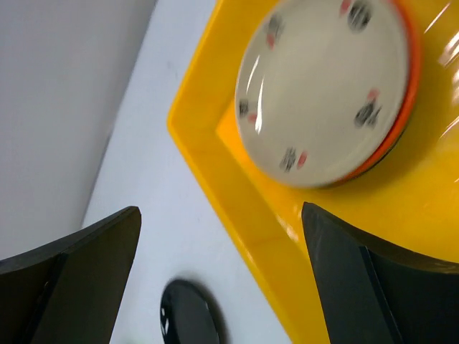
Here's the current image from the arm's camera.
Input: Swinging the camera left or right would put the cream plate near x=323, y=94 farther from the centre of view. Which is it?
Output: Left.
Input: Does the right side of the frame lie nearer to the cream plate near x=323, y=94 than the left side does?
Output: Yes.
